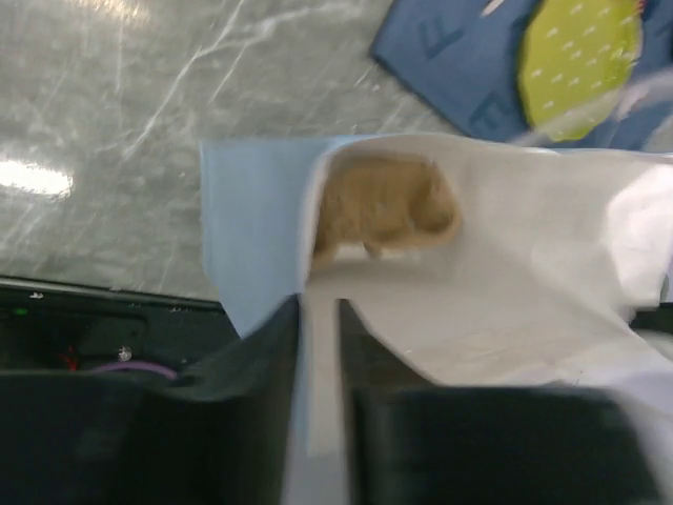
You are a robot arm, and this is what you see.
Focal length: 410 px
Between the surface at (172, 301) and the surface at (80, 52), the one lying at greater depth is the surface at (172, 301).
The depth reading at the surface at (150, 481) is 3.6 cm.
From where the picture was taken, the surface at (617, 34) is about 52.1 cm away.
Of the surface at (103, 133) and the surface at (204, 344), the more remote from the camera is the surface at (204, 344).
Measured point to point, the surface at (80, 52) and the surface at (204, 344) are 28.3 cm apart.
